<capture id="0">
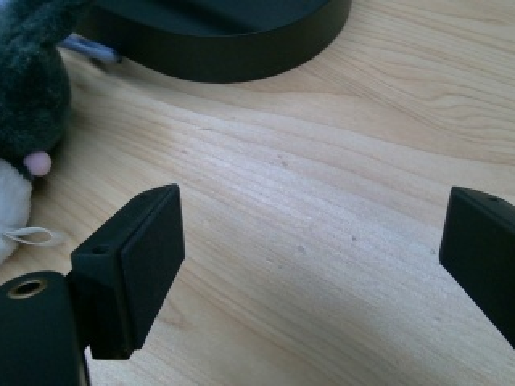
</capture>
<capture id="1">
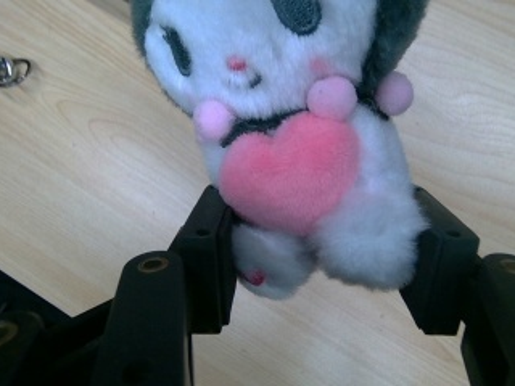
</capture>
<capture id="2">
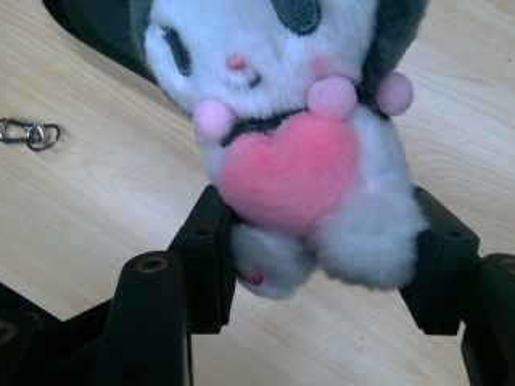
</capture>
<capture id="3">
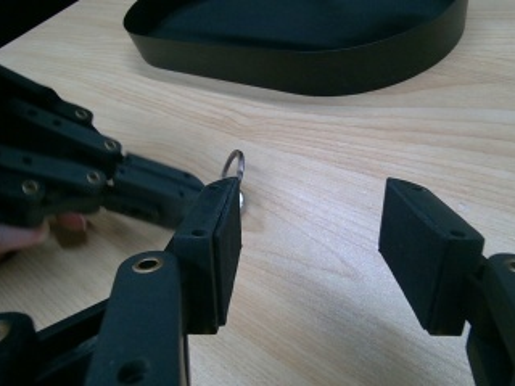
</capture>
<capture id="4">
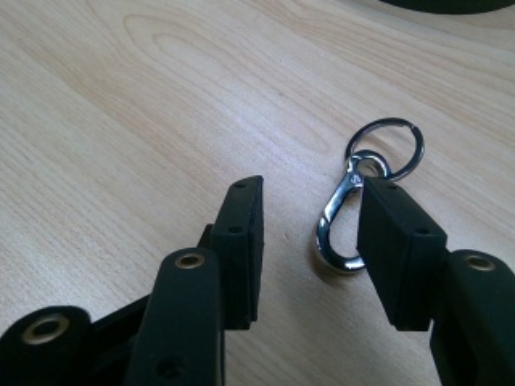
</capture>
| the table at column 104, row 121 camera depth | 6.0 inches. |
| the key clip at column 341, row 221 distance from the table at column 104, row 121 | 4.2 inches. |
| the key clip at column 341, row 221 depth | 5.0 inches. |
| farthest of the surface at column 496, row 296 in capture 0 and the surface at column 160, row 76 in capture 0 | The surface at column 160, row 76 in capture 0. |
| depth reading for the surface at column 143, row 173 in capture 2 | 12.4 inches. |
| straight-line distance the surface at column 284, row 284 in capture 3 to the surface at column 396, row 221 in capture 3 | 2.6 inches. |
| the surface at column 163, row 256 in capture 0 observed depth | 3.4 inches. |
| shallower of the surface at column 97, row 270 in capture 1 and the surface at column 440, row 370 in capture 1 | The surface at column 440, row 370 in capture 1. |
